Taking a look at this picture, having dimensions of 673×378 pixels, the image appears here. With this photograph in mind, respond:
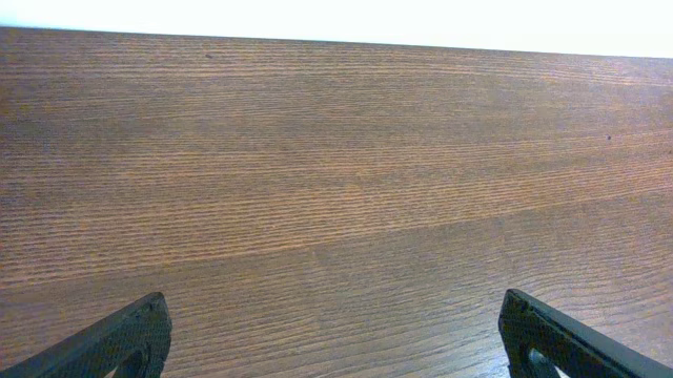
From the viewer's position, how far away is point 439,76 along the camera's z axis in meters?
0.285

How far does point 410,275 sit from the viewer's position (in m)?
0.238

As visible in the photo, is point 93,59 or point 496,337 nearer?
point 93,59

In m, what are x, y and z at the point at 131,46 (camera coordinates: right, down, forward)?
(-0.131, -0.091, 0.216)

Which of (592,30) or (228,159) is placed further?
(592,30)

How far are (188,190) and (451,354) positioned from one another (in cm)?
20.5

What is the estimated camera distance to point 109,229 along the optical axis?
0.190 m

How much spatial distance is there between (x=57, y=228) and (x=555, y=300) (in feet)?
1.128

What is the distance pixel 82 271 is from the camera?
7.15 inches

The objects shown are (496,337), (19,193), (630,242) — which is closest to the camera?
(19,193)

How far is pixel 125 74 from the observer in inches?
8.29

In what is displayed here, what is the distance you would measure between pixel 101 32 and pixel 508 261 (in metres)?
0.326

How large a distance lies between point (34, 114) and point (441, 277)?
0.273 metres

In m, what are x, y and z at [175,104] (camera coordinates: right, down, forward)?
(-0.103, -0.054, 0.216)

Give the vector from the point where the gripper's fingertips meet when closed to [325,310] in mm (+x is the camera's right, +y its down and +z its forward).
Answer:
(-7, 43, 120)

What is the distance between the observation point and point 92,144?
19.6 centimetres

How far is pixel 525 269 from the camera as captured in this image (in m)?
0.268

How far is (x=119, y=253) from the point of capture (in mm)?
189

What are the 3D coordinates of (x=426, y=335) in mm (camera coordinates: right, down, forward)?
(60, 100, 232)

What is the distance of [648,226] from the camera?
0.321 meters

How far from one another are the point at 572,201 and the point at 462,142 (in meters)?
0.119

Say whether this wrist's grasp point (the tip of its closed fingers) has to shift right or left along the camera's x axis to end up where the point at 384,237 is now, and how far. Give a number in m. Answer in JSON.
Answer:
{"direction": "right", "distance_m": 0.034}

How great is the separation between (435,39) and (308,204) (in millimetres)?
181

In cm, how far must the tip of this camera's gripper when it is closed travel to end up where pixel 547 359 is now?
5.2

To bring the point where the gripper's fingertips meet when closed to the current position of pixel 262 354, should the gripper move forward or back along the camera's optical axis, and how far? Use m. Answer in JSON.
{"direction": "forward", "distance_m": 0.104}

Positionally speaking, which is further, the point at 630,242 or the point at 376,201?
the point at 630,242

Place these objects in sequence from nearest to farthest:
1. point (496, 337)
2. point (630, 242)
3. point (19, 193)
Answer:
point (19, 193) < point (496, 337) < point (630, 242)
